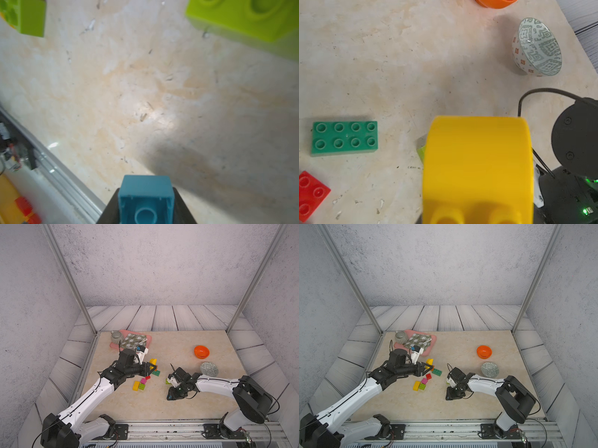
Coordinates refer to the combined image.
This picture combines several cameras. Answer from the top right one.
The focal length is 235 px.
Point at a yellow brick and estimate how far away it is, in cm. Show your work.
Location: (476, 189)
Edge pixels: (422, 199), (533, 199)
Apparent size = 533 - 422 = 111 px
Physical size ~ 3.2 cm
Depth = focal length * physical size / apparent size = 235 * 3.2 / 111 = 6.8 cm
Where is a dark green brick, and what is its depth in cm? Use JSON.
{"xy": [345, 138], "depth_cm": 24.8}
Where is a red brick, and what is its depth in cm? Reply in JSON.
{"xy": [302, 196], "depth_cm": 21.7}
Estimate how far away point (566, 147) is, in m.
0.175
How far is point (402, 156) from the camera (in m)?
0.292
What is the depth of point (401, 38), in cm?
34.4
